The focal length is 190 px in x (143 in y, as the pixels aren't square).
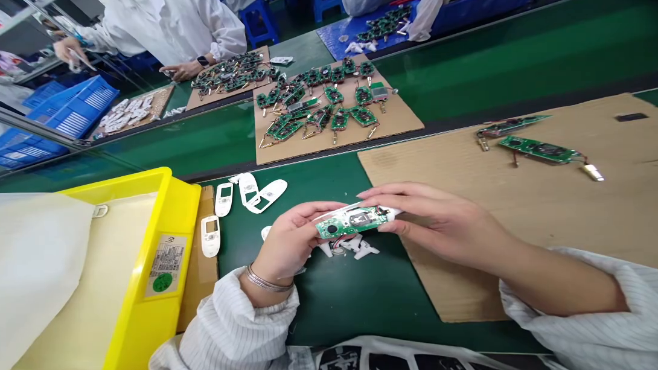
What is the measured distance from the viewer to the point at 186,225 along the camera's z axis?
0.958 feet

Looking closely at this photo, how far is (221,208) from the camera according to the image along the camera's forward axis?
332mm

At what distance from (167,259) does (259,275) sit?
18.5 cm

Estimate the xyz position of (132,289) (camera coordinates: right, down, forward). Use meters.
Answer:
(-0.235, 0.169, 0.179)

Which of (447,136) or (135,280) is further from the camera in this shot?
(447,136)

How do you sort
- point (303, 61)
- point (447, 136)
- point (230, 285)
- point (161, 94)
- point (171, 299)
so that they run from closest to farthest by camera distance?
point (230, 285), point (171, 299), point (447, 136), point (303, 61), point (161, 94)

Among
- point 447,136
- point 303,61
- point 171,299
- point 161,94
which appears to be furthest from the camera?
point 161,94

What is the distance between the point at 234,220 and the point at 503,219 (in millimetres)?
387

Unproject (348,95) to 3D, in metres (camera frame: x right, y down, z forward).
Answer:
(0.039, -0.262, 0.441)

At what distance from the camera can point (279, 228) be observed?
21.0 cm

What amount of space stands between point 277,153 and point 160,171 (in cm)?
21.8

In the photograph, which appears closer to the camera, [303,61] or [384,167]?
[384,167]

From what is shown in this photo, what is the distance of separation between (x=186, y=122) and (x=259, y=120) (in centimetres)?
67.6

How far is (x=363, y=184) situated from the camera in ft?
1.09

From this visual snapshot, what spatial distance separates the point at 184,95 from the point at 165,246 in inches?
38.28

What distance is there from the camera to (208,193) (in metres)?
0.36

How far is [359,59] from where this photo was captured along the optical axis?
1.637 feet

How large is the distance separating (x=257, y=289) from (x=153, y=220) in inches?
7.98

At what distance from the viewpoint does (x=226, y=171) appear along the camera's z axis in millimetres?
385

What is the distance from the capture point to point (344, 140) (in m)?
0.37

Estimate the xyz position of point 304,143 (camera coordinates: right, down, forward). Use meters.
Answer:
(-0.052, -0.113, 0.382)

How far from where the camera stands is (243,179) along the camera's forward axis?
0.36 meters

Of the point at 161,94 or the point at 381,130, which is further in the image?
the point at 161,94
